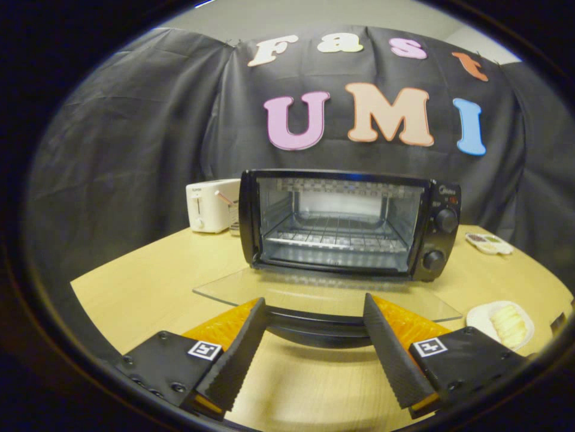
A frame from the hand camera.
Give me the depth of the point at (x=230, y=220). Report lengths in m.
0.581

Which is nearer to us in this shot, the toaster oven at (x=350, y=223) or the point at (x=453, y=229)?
point at (x=453, y=229)

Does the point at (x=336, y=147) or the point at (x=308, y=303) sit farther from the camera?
point at (x=336, y=147)

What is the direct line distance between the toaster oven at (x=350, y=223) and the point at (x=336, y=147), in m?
0.397

